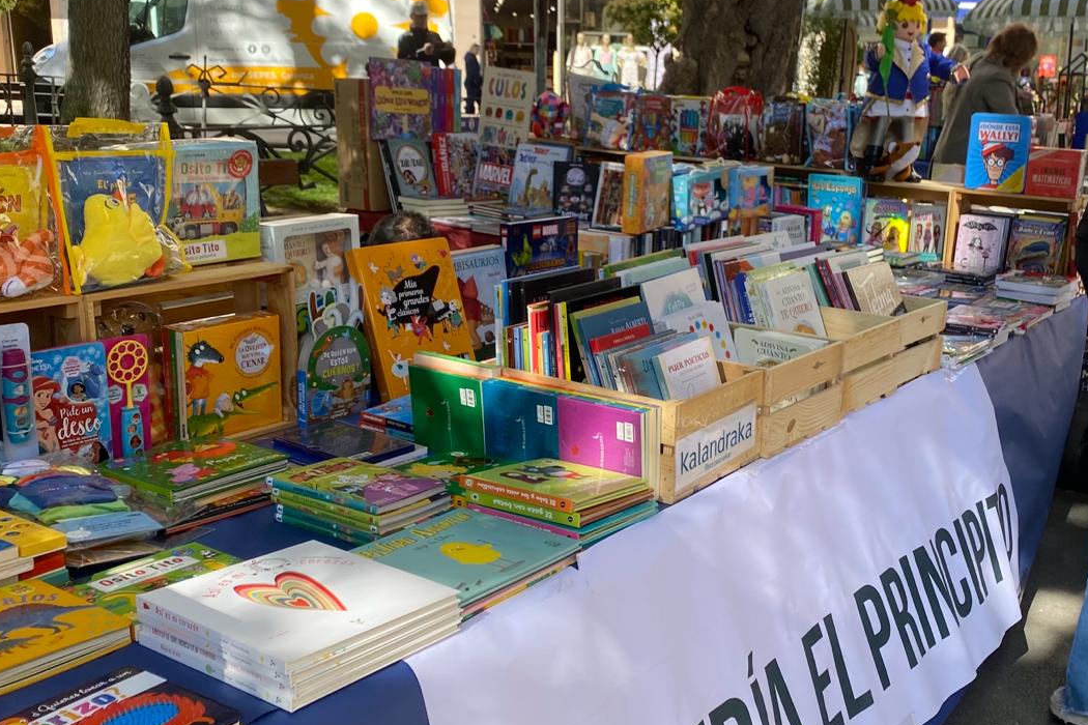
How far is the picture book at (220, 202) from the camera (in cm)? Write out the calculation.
Opposite edges: (213, 139), (213, 263)
Real size ≈ 28.4 cm
Size in the image = 263 - 139 = 124 px
Focal length ≈ 1180 px
Distance from the camera = focal length · real size / size in the image = 1180 · 28.4 / 124 = 270.3 cm
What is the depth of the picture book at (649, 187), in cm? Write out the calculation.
Opposite edges: (648, 151), (644, 233)
Real size ≈ 28.5 cm
Size in the image = √((648 - 644)² + (233 - 151)²) = 82 px
Distance from the camera = focal length · real size / size in the image = 1180 · 28.5 / 82 = 410.1 cm
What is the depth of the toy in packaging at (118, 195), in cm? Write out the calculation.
Opposite edges: (103, 119), (127, 286)
Real size ≈ 35.6 cm
Size in the image = √((127 - 103)² + (286 - 119)²) = 169 px
Distance from the camera = focal length · real size / size in the image = 1180 · 35.6 / 169 = 248.6 cm
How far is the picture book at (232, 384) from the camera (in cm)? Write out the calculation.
Opposite edges: (228, 314), (227, 437)
Real size ≈ 27.9 cm
Size in the image = √((228 - 227)² + (437 - 314)²) = 123 px
Distance from the camera = focal length · real size / size in the image = 1180 · 27.9 / 123 = 267.7 cm
